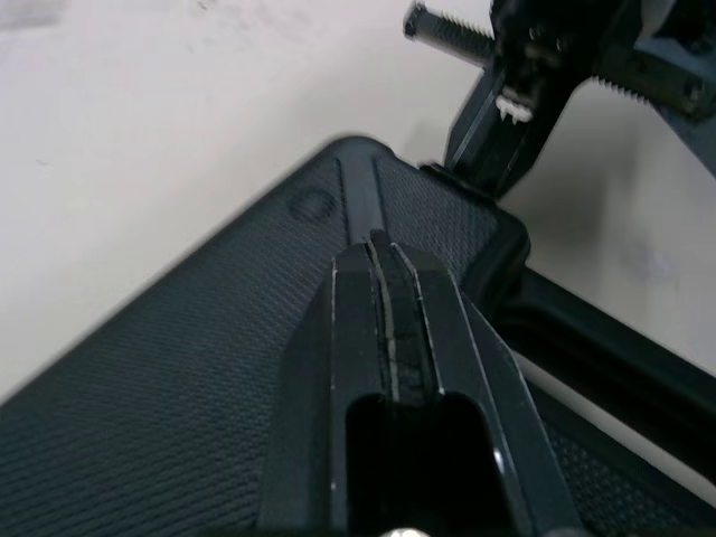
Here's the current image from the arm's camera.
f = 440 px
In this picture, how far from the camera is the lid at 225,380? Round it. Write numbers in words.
Ten centimetres
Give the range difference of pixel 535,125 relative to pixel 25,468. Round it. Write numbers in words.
Four centimetres
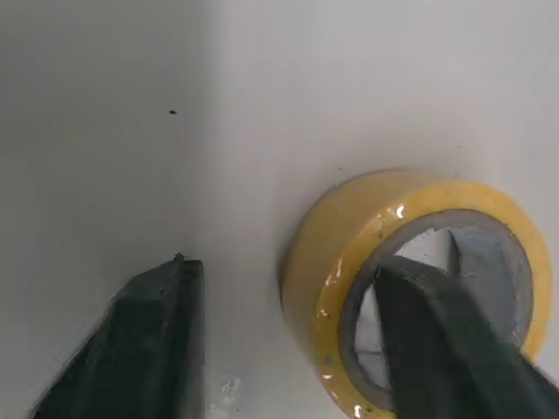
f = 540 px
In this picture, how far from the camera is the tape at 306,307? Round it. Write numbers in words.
Nine centimetres
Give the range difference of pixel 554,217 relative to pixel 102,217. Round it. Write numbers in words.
Three centimetres
